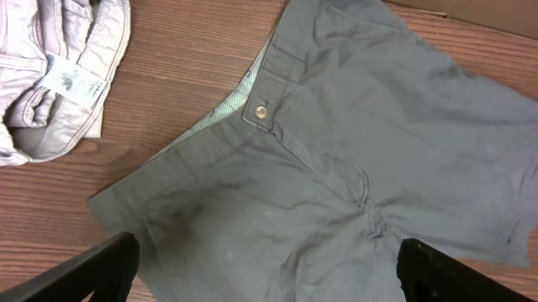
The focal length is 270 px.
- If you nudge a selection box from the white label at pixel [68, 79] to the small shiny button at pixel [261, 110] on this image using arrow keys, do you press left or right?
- right
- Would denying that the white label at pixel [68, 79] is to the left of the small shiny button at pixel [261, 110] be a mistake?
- yes
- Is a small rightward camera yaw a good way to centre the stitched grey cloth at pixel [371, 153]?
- yes
